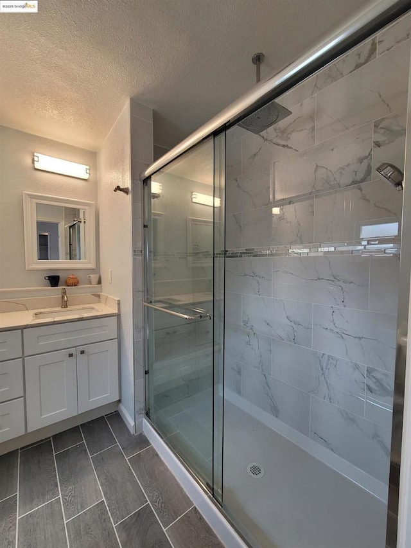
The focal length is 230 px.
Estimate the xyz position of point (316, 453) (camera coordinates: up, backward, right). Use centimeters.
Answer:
(-118, -150, 73)

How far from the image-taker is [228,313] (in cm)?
213

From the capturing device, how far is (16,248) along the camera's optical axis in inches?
78.7

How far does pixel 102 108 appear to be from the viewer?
1.73 metres

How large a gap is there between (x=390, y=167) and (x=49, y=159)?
258cm

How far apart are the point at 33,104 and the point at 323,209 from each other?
7.14 ft

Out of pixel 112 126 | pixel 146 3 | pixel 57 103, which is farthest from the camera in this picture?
pixel 112 126

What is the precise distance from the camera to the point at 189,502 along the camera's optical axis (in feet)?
4.08

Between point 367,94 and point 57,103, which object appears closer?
point 367,94

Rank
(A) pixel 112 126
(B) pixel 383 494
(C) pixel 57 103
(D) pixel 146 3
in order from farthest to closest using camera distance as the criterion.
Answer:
(A) pixel 112 126 > (C) pixel 57 103 > (B) pixel 383 494 > (D) pixel 146 3

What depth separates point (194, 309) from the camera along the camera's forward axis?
4.75ft

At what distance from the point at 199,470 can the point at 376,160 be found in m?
1.94

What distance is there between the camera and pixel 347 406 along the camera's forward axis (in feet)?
4.44

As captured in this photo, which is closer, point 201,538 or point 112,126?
point 201,538

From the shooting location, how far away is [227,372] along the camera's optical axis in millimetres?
2154

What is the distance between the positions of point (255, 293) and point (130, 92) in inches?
67.9

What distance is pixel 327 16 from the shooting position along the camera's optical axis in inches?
43.2

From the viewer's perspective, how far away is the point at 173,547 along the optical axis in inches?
41.1

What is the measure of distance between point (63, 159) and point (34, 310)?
1.46 metres

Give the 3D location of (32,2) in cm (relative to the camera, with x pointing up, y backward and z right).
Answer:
(121, -101, -77)

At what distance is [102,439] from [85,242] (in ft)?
5.65

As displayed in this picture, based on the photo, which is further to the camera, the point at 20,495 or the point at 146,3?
the point at 20,495

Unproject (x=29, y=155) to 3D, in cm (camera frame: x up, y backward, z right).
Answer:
(106, -204, -157)
